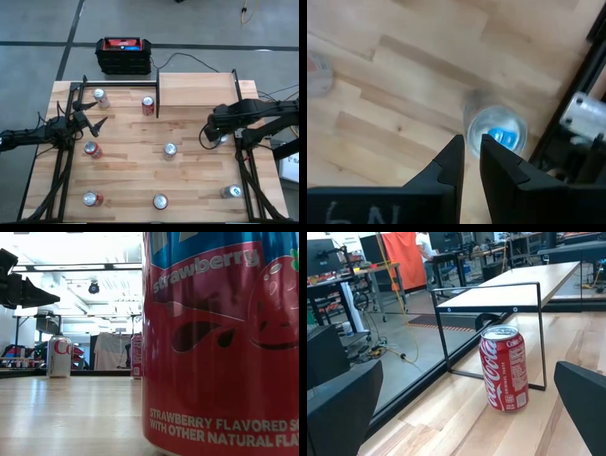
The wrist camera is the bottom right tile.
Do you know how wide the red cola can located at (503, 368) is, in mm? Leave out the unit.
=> 60
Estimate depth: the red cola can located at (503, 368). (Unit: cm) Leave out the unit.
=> 31.7
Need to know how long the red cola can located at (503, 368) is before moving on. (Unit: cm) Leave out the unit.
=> 13.0
